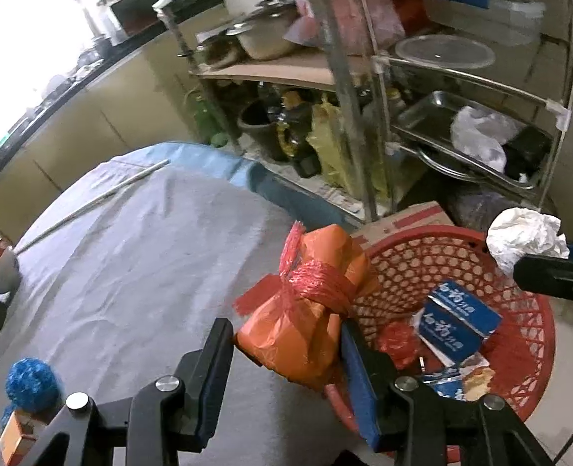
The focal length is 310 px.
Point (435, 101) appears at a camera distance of 58.7 cm.
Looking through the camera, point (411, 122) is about 56.1 cm away.
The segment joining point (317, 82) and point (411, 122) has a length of 20.7 cm.
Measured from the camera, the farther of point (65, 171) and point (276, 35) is point (65, 171).
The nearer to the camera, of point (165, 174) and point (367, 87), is point (165, 174).
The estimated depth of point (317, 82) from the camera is 53.1 cm.
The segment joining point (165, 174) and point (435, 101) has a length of 57.8 cm.
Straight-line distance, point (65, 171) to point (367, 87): 146.0 cm.
